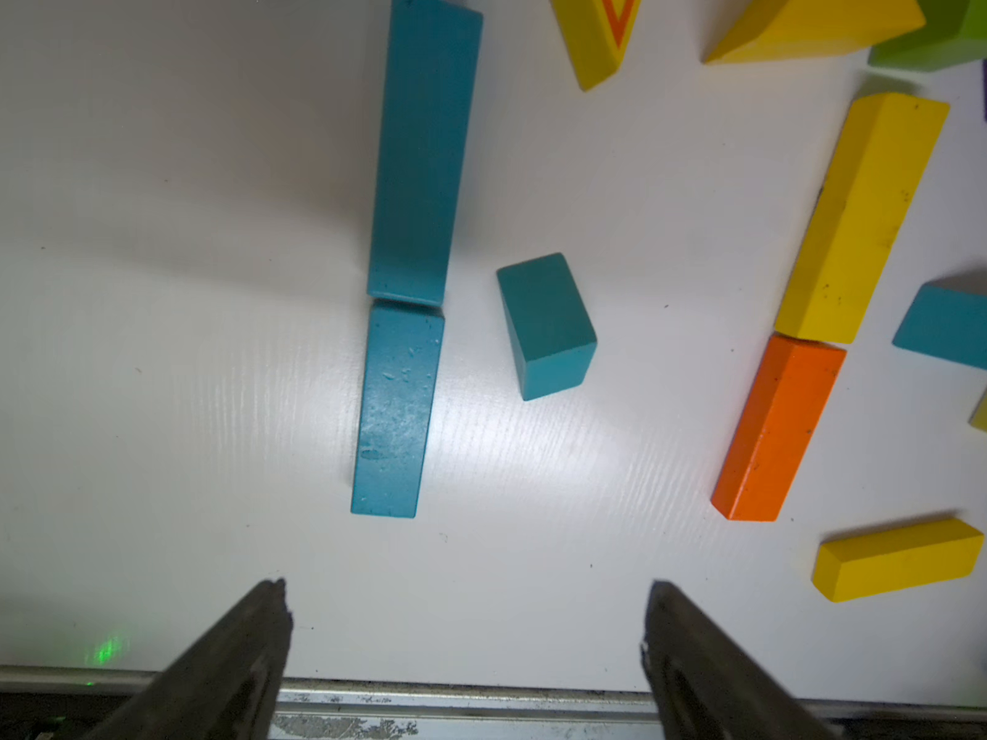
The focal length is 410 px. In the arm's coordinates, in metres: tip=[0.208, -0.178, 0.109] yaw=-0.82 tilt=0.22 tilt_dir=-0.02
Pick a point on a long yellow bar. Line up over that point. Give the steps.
Long yellow bar: pixel (893, 127)
Spot straight below the gripper: (433, 416)
Offset right in the image ~ 0.179 m
Offset up in the image ~ 0.110 m
Image right, in the arm's axes = (cos(yaw), sin(yaw)) = (cos(-0.82), sin(-0.82)) = (0.682, -0.731)
Image up, in the arm's axes = (-sin(yaw), cos(yaw)) = (0.731, 0.682)
Move = offset right * image right + offset up * image up = 0.179 * (0.682, -0.731) + 0.110 * (0.731, 0.682) = (0.202, -0.056) m
Target = tip + move = (0.208, -0.178) + (0.202, -0.056) = (0.410, -0.234) m
Distance to move = sqrt(0.202**2 + (-0.056)**2) = 0.210 m
Lined up before moving (within 0.02 m)? 0.210 >= 0.02, so no
